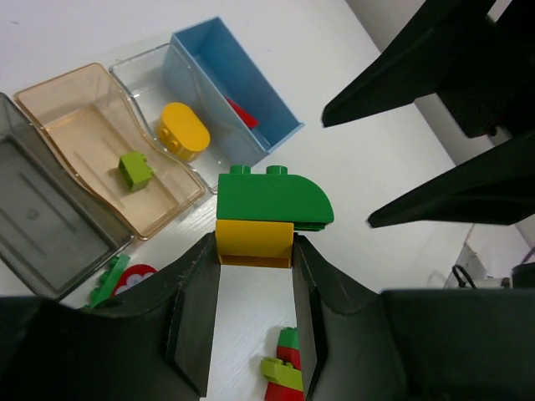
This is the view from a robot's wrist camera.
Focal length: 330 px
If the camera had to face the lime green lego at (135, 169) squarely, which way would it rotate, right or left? left
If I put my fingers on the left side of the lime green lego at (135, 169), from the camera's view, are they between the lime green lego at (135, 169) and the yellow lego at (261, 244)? no
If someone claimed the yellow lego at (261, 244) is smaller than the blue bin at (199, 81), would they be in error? no
